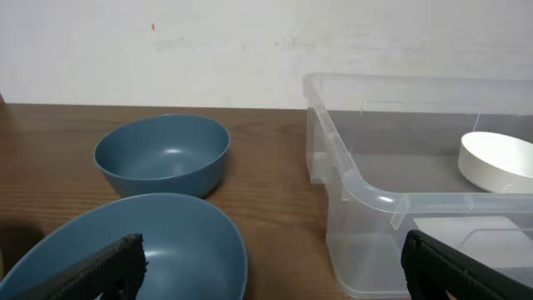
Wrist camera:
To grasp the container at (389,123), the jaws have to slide right.
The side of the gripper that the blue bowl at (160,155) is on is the left.
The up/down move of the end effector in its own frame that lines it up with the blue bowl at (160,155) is 4.4 inches down.
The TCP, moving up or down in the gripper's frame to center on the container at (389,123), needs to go 2.9 inches down.
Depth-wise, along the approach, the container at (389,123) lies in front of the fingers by 12.8 inches.
